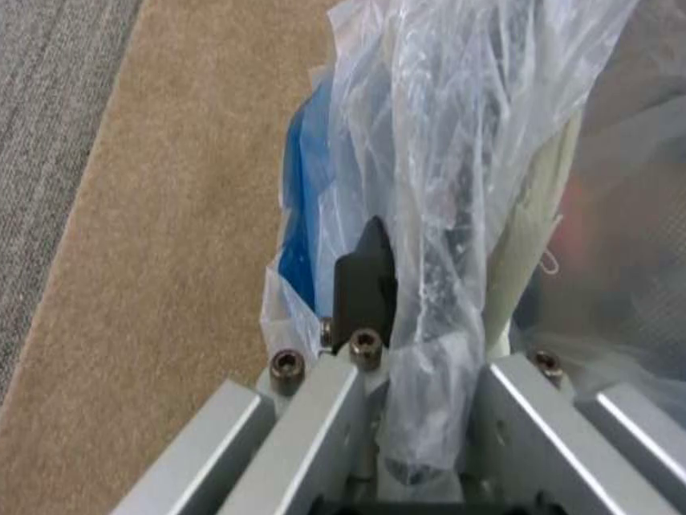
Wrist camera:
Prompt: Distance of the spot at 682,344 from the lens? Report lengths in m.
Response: 0.201 meters

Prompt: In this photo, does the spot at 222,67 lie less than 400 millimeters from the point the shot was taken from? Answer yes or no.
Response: no

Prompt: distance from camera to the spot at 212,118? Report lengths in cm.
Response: 48.7 centimeters

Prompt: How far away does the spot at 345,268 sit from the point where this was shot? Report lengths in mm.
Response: 123 millimeters

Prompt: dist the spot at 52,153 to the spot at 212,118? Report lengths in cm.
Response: 18.0 centimeters

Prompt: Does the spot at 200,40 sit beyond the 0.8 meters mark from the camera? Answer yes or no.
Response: no

